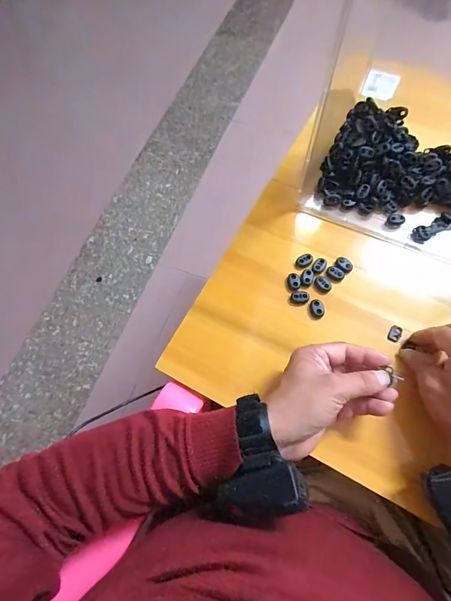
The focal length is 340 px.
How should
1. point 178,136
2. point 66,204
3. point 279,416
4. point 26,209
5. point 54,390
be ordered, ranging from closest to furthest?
1. point 279,416
2. point 26,209
3. point 54,390
4. point 66,204
5. point 178,136

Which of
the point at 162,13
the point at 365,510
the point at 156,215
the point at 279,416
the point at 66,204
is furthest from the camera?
the point at 162,13

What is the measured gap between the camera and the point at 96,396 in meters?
0.898

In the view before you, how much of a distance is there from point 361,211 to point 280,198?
10.6 cm

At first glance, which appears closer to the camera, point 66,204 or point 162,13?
point 66,204

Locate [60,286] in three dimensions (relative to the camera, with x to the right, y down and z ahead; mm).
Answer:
(-483, -42, 1000)

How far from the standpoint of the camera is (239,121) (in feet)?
3.958

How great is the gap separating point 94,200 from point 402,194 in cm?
97.3

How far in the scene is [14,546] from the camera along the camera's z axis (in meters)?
0.257

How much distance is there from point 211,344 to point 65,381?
25.40 inches

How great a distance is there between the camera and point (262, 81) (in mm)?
1225

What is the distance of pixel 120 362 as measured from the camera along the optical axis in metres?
0.950

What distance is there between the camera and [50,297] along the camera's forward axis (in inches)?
38.53

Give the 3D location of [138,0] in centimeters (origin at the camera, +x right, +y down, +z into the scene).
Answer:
(-33.5, -116.1, 132.0)

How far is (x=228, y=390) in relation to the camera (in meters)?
0.389

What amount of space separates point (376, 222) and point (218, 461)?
0.349 m

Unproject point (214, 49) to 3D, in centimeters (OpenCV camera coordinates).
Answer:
(-4.4, -103.5, 140.6)

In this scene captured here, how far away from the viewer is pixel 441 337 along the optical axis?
1.072ft

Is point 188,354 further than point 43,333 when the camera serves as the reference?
No

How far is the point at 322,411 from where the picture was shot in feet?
0.934

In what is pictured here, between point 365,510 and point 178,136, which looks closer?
point 365,510

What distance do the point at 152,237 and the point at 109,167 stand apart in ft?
1.294

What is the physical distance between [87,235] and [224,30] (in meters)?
1.077
